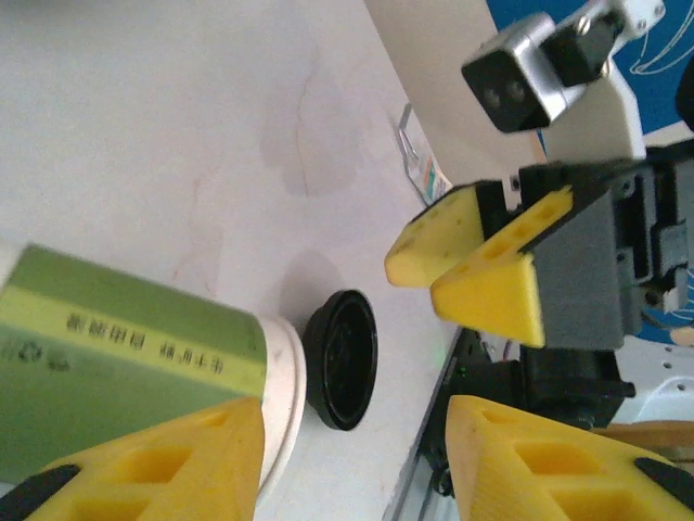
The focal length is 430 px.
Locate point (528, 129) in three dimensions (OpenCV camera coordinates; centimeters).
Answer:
(8.0, -5.7, 18.6)

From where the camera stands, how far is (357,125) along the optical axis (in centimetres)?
43.7

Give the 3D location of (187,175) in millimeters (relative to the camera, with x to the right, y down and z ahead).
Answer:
(-94, -49, 249)

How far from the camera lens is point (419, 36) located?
23.71 inches

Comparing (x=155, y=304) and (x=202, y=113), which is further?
(x=202, y=113)

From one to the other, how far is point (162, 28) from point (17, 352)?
0.748 feet

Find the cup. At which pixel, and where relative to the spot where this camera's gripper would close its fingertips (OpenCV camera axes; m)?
(130, 347), offset (-0.066, -0.009, 0.033)

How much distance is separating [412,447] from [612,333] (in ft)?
0.811

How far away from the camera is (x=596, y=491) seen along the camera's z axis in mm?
57

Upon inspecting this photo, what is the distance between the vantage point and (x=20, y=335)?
0.113m

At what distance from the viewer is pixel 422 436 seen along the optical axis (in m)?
0.374

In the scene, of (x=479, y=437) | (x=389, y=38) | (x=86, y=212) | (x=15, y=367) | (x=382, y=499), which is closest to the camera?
(x=479, y=437)

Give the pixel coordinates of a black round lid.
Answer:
(341, 358)

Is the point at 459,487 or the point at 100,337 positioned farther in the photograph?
the point at 100,337

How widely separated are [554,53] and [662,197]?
0.222 feet

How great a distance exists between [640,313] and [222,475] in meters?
0.161

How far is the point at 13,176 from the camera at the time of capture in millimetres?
177

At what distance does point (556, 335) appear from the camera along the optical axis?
0.484 ft

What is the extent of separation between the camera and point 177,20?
27.6 cm
